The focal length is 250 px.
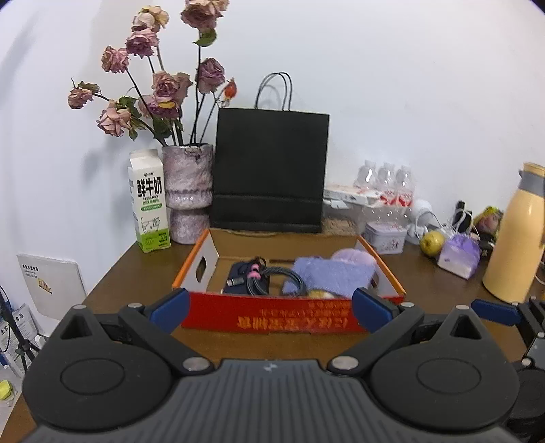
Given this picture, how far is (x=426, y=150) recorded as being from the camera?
26.17 inches

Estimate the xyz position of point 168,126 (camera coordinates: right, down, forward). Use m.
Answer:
(-0.233, -0.227, 0.511)

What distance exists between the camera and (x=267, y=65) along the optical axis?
57.1 cm

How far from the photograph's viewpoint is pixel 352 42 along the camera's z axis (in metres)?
0.549

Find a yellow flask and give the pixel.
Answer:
(514,234)

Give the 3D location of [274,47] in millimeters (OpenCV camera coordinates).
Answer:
(8, -475, 553)

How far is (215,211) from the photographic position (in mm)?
587

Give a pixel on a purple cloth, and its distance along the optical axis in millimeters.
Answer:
(326, 278), 378 millimeters

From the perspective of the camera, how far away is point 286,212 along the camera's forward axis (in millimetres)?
594

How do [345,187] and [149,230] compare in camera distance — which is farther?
[345,187]

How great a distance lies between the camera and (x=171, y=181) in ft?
1.777

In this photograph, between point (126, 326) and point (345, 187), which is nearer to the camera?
point (126, 326)

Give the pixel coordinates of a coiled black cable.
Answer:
(268, 278)

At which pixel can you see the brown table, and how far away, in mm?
(136, 272), 464 mm

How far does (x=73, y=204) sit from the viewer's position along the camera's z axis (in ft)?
2.170

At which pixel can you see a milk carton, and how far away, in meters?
(149,201), 0.521 meters

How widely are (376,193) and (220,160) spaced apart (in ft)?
1.246

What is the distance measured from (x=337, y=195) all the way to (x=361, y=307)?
0.495m

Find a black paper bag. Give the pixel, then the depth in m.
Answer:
[270, 170], 0.561 m

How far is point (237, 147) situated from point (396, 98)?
490 millimetres

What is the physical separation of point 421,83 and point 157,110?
736 mm

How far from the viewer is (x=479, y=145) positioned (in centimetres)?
66.0
